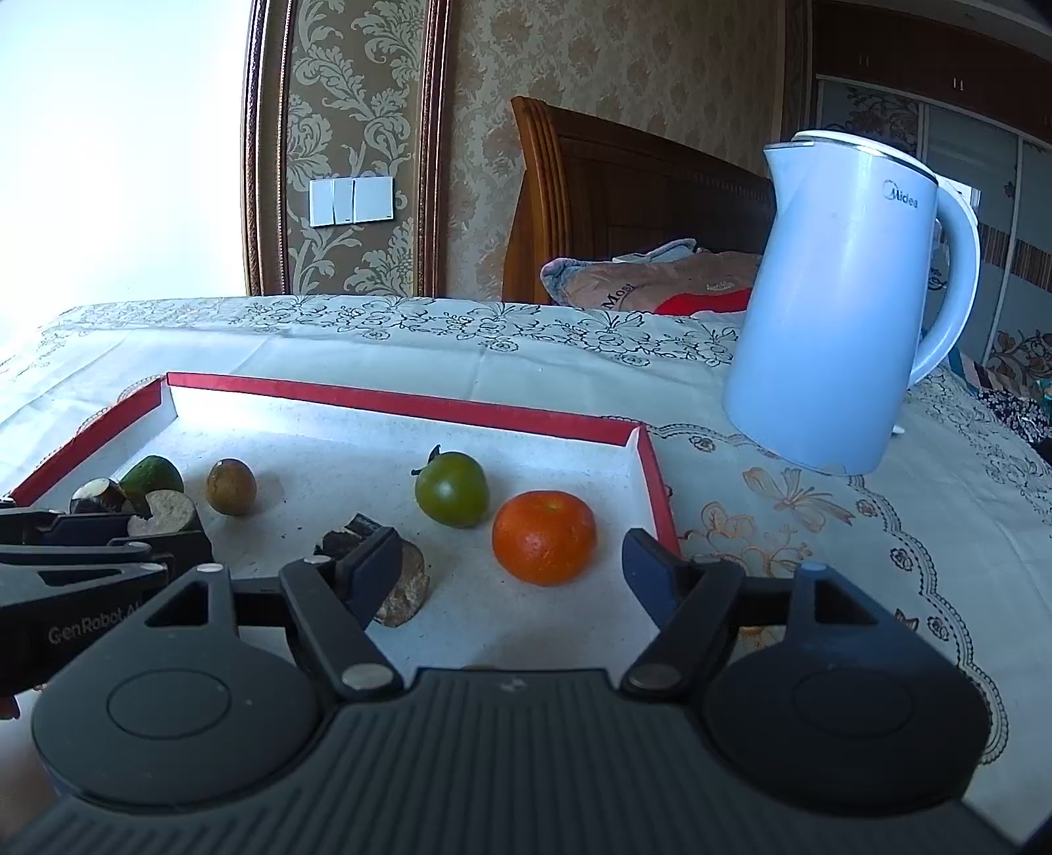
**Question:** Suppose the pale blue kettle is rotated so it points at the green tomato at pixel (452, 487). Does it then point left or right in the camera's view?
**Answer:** Left.

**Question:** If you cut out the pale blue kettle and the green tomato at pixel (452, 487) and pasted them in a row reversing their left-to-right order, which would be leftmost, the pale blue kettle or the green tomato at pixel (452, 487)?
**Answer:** The pale blue kettle.

